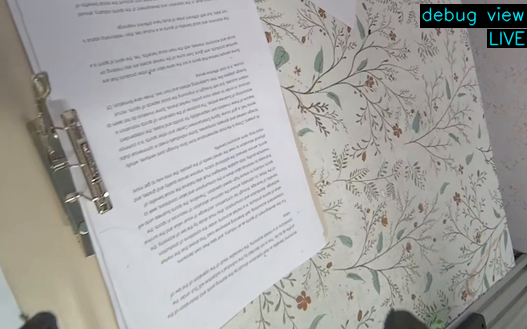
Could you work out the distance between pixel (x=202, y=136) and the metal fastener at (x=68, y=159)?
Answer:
0.111 m
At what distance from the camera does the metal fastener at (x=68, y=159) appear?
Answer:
0.234 m
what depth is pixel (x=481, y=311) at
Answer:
0.583 m
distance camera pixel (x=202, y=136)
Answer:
0.304 m
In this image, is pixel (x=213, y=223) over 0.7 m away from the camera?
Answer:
nope
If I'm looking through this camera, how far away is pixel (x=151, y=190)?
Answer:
0.273 m
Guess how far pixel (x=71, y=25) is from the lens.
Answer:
0.241 m
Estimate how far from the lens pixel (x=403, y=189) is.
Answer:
0.485 m
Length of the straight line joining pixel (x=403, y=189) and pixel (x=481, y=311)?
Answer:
0.249 m
